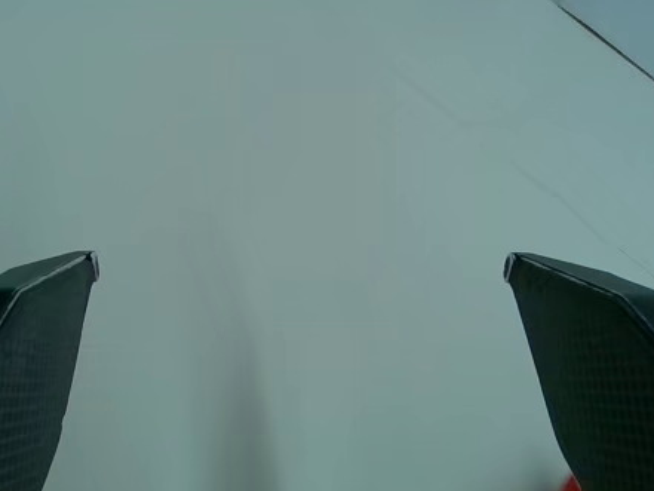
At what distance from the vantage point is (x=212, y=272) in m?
0.183

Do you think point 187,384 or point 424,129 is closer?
point 187,384

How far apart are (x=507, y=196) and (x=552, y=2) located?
1.241ft

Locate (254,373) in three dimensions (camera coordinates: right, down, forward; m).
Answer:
(-0.020, 0.035, 0.163)

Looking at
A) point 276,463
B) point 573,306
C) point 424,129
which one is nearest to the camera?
point 573,306

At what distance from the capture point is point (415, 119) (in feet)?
0.990

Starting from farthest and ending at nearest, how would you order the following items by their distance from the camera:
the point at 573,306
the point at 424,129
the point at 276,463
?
the point at 424,129 > the point at 276,463 > the point at 573,306

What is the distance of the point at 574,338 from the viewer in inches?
3.32

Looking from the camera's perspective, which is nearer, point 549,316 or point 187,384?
point 549,316

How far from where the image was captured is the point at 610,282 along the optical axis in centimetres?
7.8

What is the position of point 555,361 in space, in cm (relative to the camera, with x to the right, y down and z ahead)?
(3.4, 1.7, 9.1)

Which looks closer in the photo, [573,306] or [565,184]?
[573,306]

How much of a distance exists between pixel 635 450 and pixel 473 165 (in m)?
0.228

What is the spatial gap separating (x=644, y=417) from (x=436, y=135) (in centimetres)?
24.0

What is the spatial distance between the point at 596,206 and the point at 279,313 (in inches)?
7.58

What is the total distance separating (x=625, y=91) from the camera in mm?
446

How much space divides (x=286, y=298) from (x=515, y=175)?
0.160m

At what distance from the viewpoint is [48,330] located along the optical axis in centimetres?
7.8

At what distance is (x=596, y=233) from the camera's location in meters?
0.279

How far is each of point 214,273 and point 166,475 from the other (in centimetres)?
6.5

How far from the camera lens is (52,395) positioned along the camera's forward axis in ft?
0.263

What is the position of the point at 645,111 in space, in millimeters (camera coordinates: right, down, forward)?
(226, -95, 428)

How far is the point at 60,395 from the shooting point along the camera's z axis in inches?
3.28
